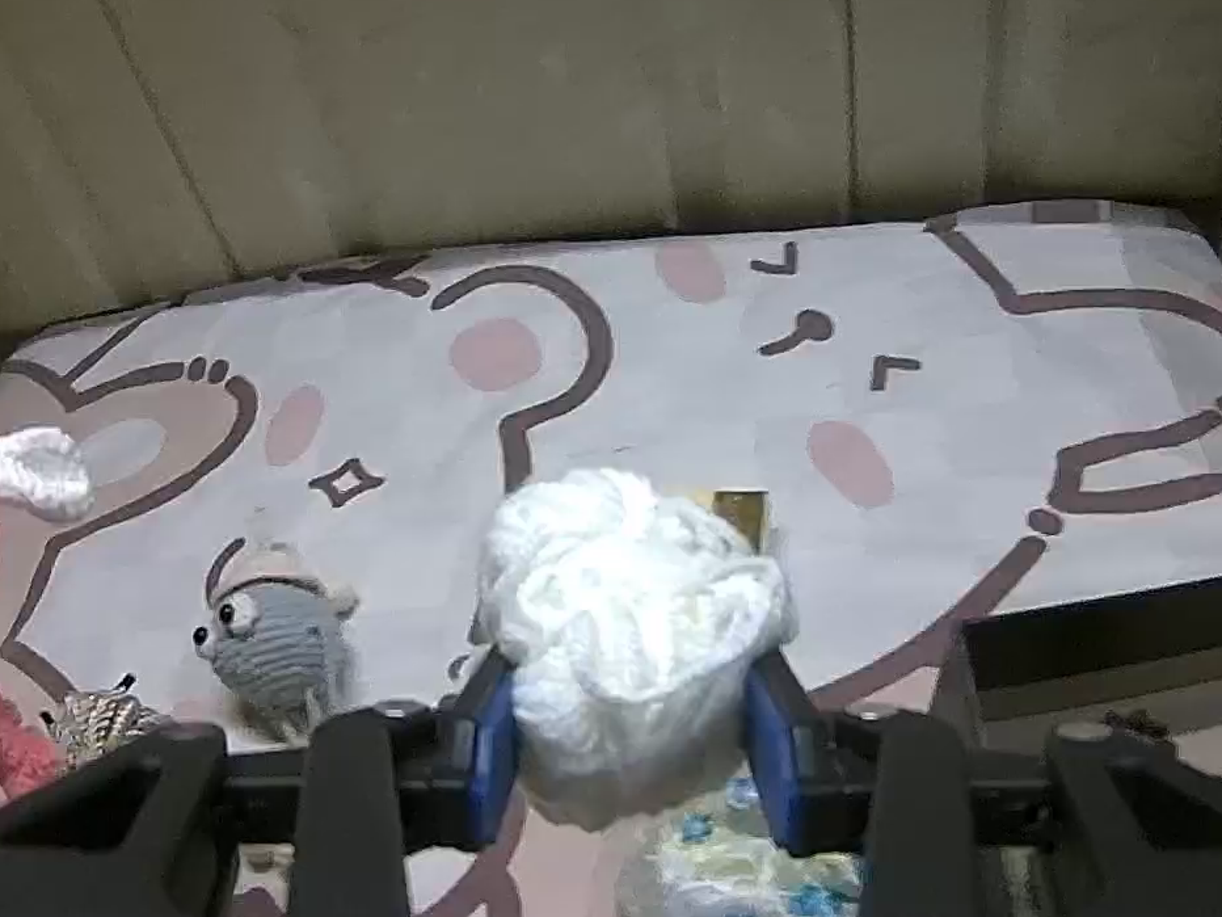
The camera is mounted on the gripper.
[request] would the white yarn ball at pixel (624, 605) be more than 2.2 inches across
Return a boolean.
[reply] False
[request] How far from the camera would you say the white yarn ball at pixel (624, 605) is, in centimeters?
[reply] Approximately 13.1 centimeters.
